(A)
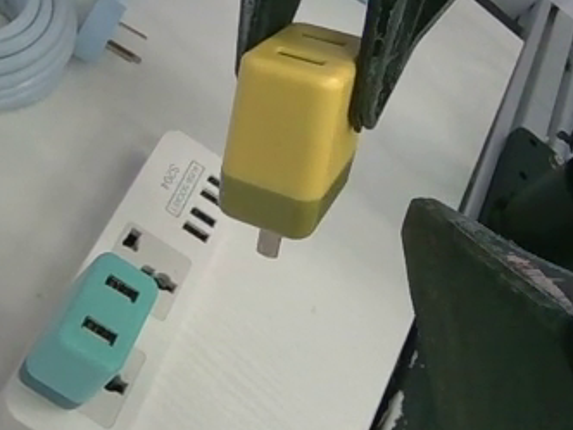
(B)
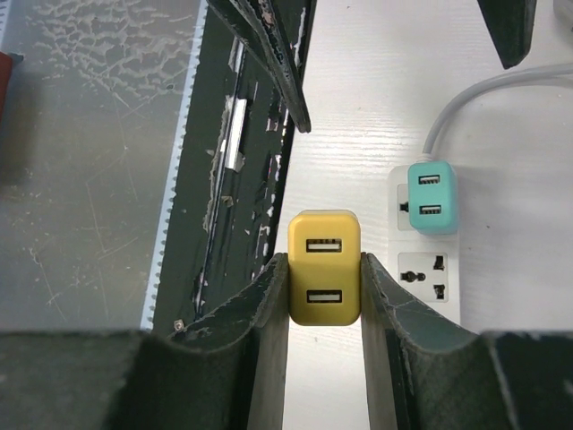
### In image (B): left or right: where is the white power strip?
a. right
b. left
a. right

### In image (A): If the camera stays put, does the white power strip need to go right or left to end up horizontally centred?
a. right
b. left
a. right

